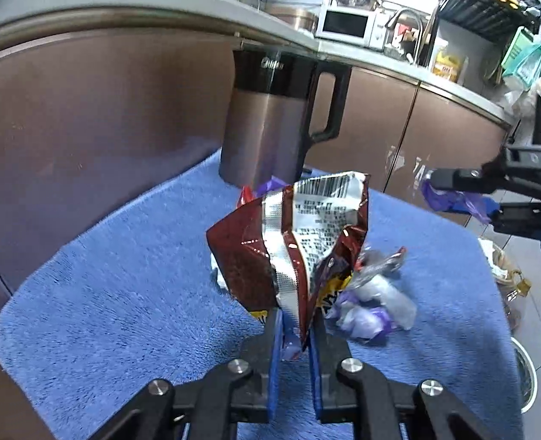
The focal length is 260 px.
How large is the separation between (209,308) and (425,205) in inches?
45.08

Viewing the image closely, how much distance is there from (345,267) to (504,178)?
135 mm

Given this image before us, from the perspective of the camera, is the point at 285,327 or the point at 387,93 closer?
the point at 285,327

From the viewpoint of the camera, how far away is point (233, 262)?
0.12 meters

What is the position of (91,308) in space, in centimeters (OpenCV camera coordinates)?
(-18.5, 8.3, 21.0)

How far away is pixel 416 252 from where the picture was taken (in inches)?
14.08

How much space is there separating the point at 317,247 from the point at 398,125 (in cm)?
107.5

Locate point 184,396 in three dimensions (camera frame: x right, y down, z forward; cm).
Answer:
(-2.8, 5.2, 6.3)

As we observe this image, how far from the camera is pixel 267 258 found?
0.11m

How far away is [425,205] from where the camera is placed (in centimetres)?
106.6

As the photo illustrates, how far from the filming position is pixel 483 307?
0.27 m

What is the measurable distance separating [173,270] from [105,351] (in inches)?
4.68

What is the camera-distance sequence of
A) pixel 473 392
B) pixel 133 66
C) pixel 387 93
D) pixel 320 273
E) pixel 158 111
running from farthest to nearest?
1. pixel 387 93
2. pixel 158 111
3. pixel 133 66
4. pixel 473 392
5. pixel 320 273

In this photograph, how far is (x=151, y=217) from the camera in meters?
0.35

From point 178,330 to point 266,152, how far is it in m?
0.30

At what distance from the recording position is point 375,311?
8.74 inches

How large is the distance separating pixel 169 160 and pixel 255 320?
34.2 centimetres

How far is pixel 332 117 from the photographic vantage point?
435 mm

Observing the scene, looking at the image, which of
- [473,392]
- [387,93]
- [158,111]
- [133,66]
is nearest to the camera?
[473,392]

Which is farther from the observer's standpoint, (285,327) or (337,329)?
(337,329)

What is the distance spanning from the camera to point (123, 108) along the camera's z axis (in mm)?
307

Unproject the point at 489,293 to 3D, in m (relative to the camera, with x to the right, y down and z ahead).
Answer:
(0.337, 0.106, 0.287)

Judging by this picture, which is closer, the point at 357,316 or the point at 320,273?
the point at 320,273
